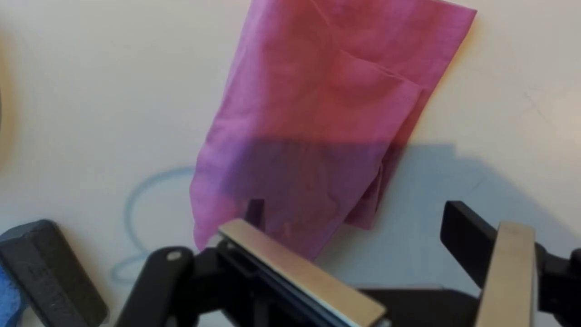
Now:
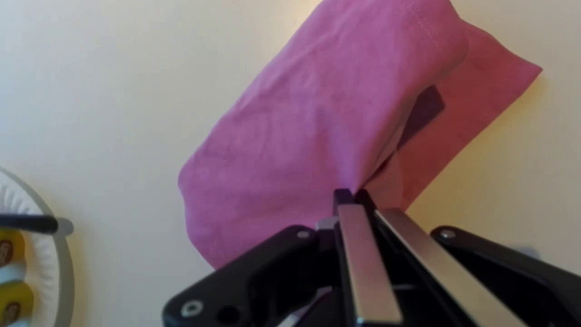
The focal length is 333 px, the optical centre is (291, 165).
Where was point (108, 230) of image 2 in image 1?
[34, 47]
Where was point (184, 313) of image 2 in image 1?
on the gripper
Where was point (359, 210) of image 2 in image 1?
on the gripper
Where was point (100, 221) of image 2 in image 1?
[24, 35]
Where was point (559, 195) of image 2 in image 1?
[469, 92]
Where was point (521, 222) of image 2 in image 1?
[432, 111]
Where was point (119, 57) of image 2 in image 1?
out of view
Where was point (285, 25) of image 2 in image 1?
out of view
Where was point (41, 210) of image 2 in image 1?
out of view
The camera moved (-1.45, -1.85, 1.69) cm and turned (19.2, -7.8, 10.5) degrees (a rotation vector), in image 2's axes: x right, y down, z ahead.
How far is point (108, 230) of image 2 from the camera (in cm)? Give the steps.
Same point in image 1: (34, 47)
Lens distortion: small
Corrected for the turn = (34, 47) rotated by (-19.2, 7.8, -10.5) degrees = (102, 206)
Parallax in y = 206 - 230 = -24 px
Pixels from centre = 206 - 165 = 41 px
Depth = (focal length × move down - pixels from centre × move ahead) / parallax = (333 × (-1.85) - 41 × 1.69) / (-24) = (-616.05 - 69.29) / (-24) = -685.34 / (-24) = 28.6 cm
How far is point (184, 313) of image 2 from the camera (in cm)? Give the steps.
Same point in image 1: it moves with the camera, so can't triangulate
Depth ≈ 7.9 cm
